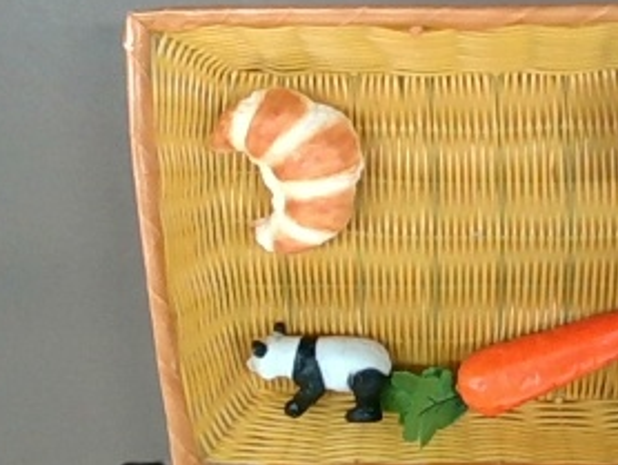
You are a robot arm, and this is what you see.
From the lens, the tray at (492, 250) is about 54.6 cm away.
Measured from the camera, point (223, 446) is 56.3 cm away.
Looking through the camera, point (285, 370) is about 55.8 cm away.
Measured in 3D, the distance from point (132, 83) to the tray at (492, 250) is 23.8 cm.
